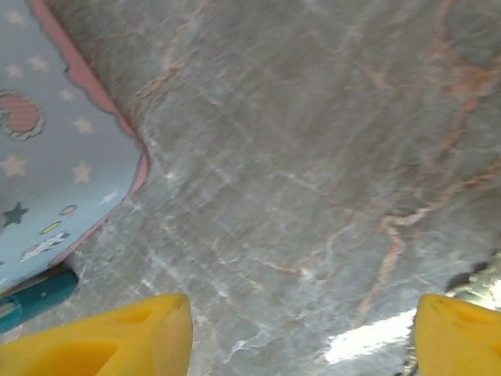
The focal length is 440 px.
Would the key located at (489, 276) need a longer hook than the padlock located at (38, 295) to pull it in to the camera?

no

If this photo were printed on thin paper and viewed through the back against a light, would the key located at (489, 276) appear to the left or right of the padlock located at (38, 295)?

left

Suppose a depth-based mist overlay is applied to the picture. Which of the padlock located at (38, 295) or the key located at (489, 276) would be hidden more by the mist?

the padlock

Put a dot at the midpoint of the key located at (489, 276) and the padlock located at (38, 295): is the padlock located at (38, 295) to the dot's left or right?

left

